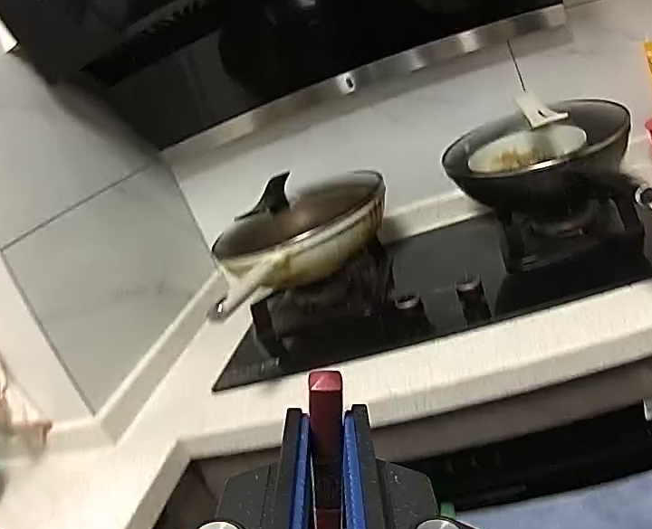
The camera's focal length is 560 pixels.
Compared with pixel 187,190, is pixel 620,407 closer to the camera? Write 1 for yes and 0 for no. 1
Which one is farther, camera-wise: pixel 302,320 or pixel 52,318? Comparing pixel 302,320 with pixel 52,318, the object at greater depth is pixel 302,320.
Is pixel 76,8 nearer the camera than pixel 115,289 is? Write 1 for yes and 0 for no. 1
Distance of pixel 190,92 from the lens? From where the picture was taken, pixel 190,92 is about 41.4 inches away.
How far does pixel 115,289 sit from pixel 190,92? The distance of pixel 190,92 from pixel 115,289 is about 16.1 inches.
